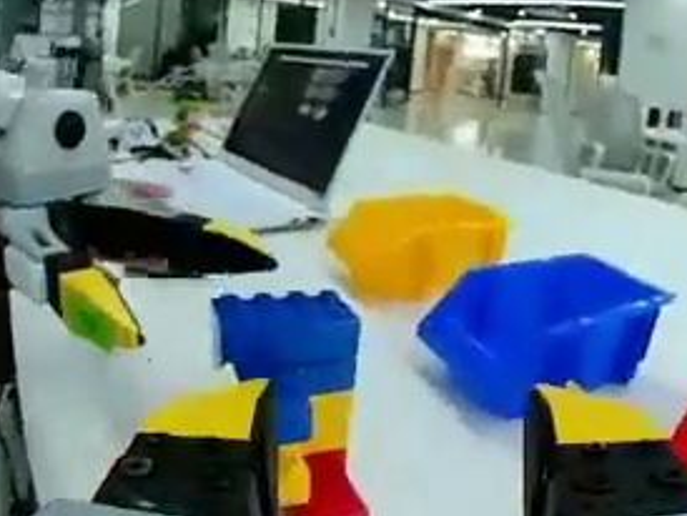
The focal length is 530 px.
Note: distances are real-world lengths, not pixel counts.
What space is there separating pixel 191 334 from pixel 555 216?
2.124ft

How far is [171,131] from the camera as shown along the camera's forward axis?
3.977 ft

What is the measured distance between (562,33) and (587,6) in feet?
1.376

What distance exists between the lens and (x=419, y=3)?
4.844 meters

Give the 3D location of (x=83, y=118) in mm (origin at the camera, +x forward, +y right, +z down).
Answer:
(276, -154, -73)

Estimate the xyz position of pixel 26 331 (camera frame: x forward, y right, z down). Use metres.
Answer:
(0.380, -0.260, 0.074)

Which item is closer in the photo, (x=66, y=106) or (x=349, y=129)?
(x=66, y=106)

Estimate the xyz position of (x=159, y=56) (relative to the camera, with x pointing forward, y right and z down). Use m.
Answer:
(5.233, -2.063, -2.098)

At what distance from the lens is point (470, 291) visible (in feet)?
1.346

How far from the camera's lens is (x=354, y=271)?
1.776 feet

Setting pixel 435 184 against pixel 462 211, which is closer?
pixel 462 211

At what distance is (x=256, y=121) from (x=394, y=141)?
24.87 inches

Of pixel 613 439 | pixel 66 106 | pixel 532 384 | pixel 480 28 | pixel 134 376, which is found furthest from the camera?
pixel 480 28

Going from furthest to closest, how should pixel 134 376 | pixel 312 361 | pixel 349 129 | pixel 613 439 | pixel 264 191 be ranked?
pixel 264 191
pixel 349 129
pixel 134 376
pixel 312 361
pixel 613 439

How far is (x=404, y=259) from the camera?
50.6 cm

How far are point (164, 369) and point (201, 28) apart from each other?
18.375ft

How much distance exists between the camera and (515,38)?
15.577 feet

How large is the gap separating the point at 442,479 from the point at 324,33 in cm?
537.1

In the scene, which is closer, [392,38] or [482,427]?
[482,427]

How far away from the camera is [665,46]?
13.819 ft

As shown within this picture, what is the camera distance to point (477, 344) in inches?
14.23

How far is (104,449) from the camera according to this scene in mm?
286

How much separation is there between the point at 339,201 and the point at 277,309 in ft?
2.016
